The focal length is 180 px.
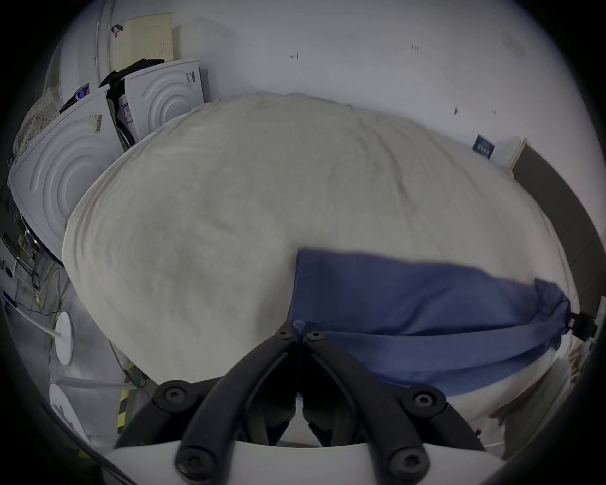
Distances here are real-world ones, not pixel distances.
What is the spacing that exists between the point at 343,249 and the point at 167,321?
195 mm

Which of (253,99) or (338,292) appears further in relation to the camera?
(253,99)

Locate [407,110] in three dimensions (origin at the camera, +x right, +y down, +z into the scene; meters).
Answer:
(0.597, -0.762, 0.729)

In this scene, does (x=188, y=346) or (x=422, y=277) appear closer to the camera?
(x=188, y=346)

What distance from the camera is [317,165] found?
11.08 inches

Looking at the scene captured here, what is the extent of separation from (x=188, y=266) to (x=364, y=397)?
188 millimetres

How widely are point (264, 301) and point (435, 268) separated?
195mm

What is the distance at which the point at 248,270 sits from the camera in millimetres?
168

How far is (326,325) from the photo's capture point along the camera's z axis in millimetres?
144

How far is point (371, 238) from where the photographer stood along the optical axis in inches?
7.77

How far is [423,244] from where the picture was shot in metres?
0.197

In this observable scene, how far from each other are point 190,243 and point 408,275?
0.246 meters

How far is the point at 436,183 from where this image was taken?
28.6cm

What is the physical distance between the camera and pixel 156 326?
12.4cm

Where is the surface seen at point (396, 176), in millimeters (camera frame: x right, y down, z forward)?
(167, -118, 279)

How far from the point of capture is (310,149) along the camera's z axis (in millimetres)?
316

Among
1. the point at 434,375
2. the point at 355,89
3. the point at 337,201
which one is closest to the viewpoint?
the point at 434,375

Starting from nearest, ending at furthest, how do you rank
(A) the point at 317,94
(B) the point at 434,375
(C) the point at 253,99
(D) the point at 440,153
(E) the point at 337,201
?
(B) the point at 434,375
(E) the point at 337,201
(D) the point at 440,153
(C) the point at 253,99
(A) the point at 317,94

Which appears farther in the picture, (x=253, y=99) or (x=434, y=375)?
(x=253, y=99)

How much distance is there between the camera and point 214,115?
0.491 m

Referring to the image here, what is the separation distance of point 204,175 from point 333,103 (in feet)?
2.551

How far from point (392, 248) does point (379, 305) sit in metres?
0.070

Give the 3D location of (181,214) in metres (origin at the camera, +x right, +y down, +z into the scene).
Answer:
(-0.165, -0.039, 0.206)
